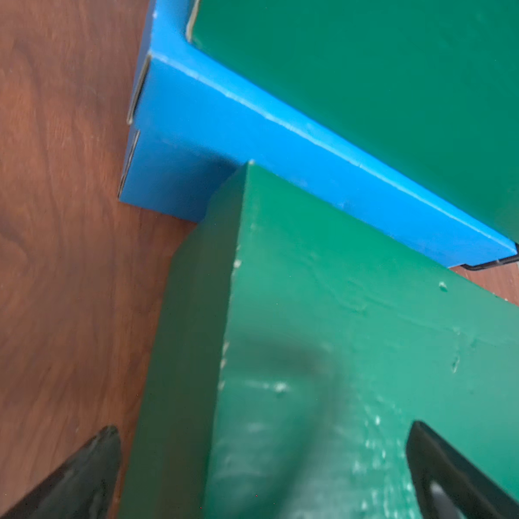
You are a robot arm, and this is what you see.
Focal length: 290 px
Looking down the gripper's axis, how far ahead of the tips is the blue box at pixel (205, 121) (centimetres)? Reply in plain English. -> Counting only the direction the gripper points, the blue box at pixel (205, 121) is ahead of the jaw tips by 8cm.
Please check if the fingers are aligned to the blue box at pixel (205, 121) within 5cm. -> no
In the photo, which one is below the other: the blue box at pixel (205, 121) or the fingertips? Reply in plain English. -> The fingertips appear below the blue box at pixel (205, 121) in the photo.
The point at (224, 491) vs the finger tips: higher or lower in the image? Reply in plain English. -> The point at (224, 491) is lower in the image.
